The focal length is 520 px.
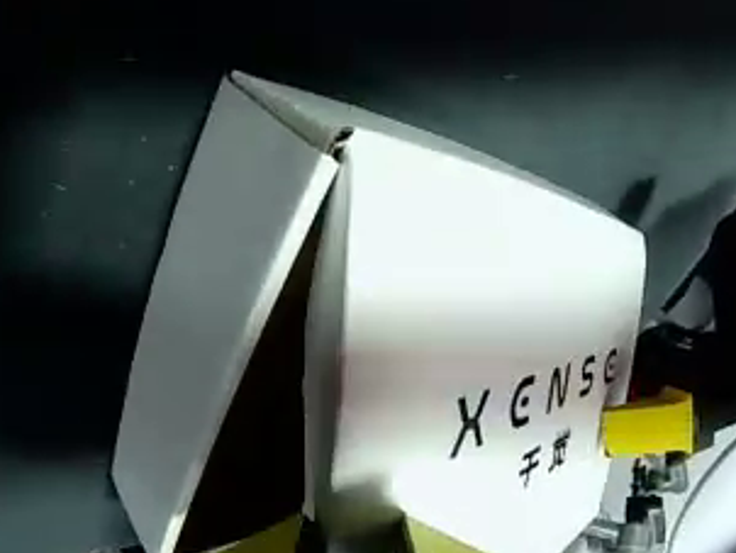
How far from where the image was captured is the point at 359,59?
0.118 m

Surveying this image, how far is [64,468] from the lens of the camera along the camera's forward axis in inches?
5.60

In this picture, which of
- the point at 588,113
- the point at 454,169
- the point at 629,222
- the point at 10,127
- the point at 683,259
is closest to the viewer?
the point at 10,127

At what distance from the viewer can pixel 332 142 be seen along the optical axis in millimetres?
84

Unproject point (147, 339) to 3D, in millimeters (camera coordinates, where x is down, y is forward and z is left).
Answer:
(16, 124, 57)

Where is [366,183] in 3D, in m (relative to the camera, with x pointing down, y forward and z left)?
(-0.016, 0.088, 0.000)

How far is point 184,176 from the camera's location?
0.361 feet

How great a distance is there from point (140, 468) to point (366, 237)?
10.0 cm

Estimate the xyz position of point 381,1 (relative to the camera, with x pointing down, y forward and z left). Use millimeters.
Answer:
(-65, 109, -3)

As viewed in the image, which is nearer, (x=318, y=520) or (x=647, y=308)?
(x=318, y=520)

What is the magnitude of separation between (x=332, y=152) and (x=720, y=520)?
17.528ft

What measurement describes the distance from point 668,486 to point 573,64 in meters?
2.201

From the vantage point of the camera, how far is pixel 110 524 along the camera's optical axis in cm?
18.1

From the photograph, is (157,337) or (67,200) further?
(157,337)

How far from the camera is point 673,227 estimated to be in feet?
1.315

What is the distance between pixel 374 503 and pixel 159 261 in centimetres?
7.6

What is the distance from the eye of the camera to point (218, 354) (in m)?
0.101

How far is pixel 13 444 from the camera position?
4.79 inches

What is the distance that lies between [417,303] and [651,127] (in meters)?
0.218

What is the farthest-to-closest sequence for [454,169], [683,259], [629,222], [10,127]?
[683,259], [629,222], [454,169], [10,127]

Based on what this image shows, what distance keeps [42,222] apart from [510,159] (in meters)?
0.153

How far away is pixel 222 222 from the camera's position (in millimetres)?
99

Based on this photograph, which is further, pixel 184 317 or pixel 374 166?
pixel 184 317
